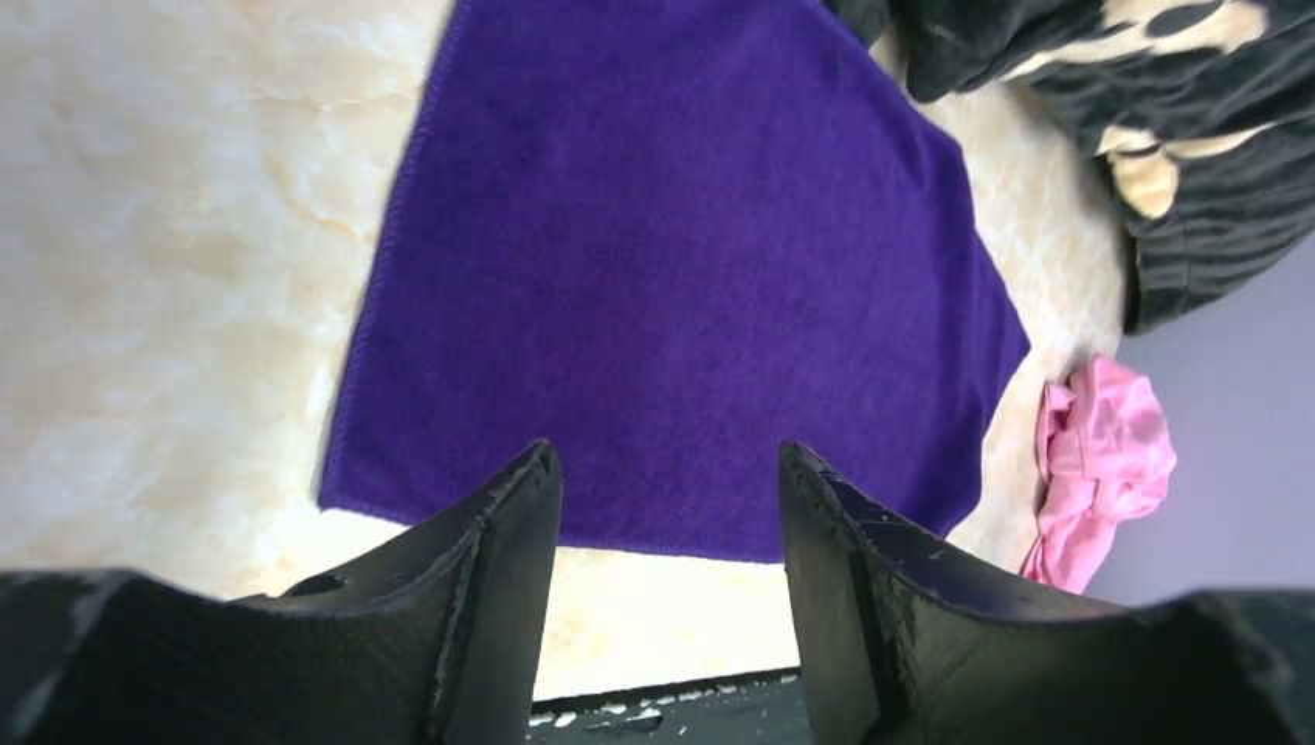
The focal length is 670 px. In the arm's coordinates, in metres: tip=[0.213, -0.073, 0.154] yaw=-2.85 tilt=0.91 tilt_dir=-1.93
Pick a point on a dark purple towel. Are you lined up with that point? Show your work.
Dark purple towel: pixel (687, 286)
Going straight down, the gripper lands at: (441, 364)
Offset right in the picture: about 0.125 m
Offset up in the picture: about 0.025 m
Picture right, in the arm's axes = (cos(yaw), sin(yaw)) = (cos(-2.85), sin(-2.85)) = (-0.958, -0.287)
Picture up, in the arm's axes = (-sin(yaw), cos(yaw)) = (0.287, -0.958)
Move = offset right * picture right + offset up * picture up = 0.125 * (-0.958, -0.287) + 0.025 * (0.287, -0.958) = (-0.113, -0.060) m
New position = tip + move = (0.213, -0.073) + (-0.113, -0.060) = (0.100, -0.133) m
Length of the move = sqrt((-0.113)^2 + (-0.060)^2) = 0.128 m
Lined up (within 0.02 m)? 0.128 >= 0.02, so no
